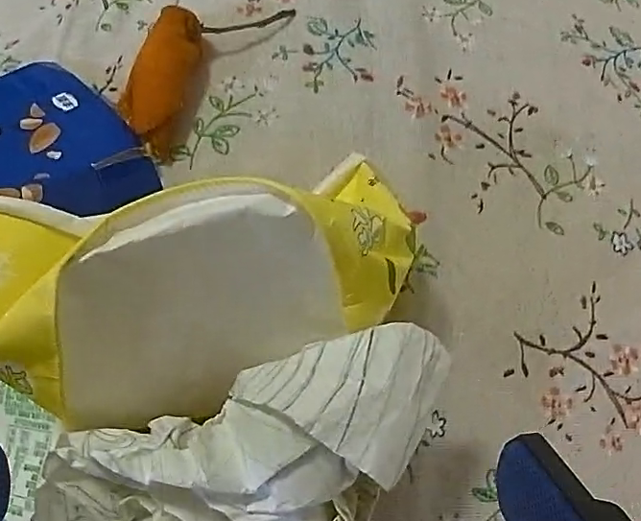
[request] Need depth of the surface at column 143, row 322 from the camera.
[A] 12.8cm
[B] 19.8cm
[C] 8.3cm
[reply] A
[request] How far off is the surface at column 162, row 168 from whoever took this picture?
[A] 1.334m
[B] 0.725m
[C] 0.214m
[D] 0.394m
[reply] C
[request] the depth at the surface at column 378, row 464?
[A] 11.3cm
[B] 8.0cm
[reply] A
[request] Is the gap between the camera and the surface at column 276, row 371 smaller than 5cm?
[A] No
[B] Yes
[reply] A
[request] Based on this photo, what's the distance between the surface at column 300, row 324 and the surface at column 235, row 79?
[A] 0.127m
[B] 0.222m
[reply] A
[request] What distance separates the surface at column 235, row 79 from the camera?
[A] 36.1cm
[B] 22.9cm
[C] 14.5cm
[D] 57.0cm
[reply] B
